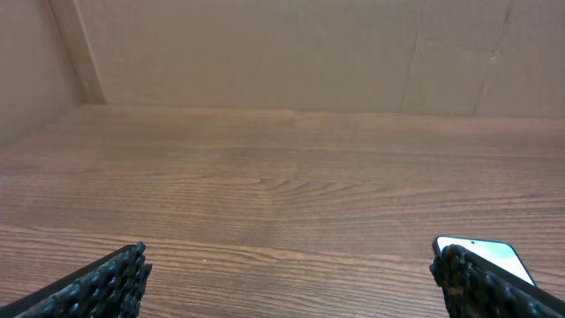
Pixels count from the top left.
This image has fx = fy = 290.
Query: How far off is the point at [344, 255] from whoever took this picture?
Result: 296 mm.
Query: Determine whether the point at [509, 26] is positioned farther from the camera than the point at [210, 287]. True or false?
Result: True.
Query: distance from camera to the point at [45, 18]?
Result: 586 mm.
